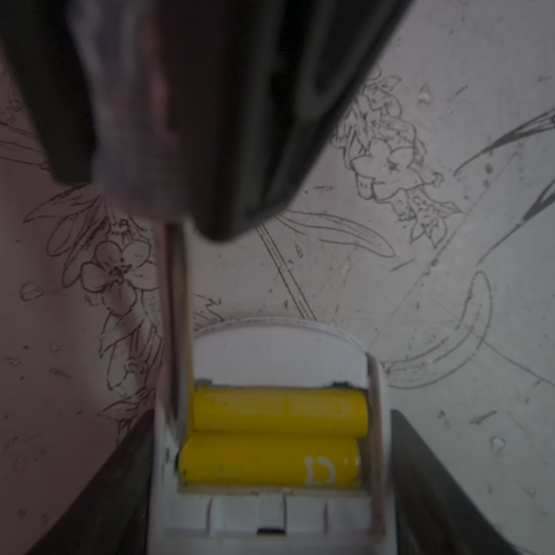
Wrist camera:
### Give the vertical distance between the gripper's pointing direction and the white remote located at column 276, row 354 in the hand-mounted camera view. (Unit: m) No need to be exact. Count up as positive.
0.02

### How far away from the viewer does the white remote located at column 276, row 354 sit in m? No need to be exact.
0.09

